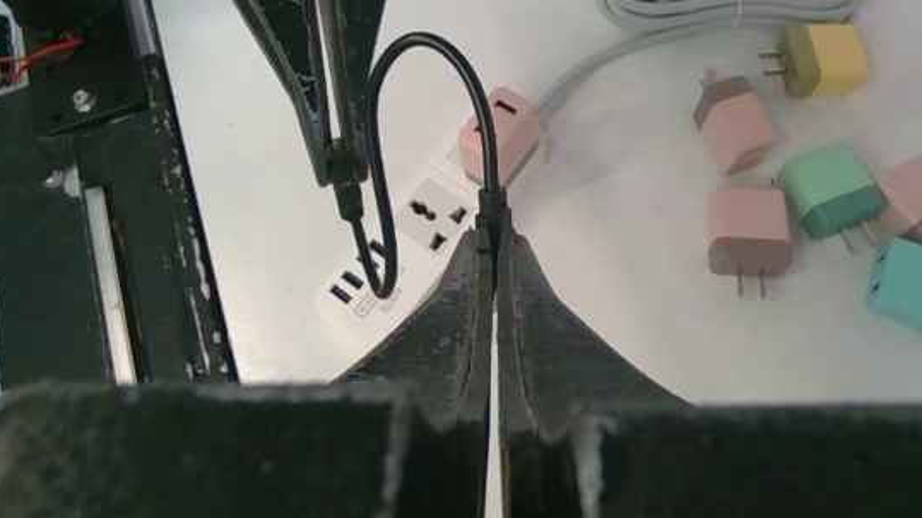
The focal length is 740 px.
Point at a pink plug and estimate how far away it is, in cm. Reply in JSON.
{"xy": [731, 120], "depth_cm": 41.8}
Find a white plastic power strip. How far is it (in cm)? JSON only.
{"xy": [435, 207], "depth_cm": 41.1}
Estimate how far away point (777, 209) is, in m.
0.409
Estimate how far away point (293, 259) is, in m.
0.432
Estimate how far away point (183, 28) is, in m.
0.505
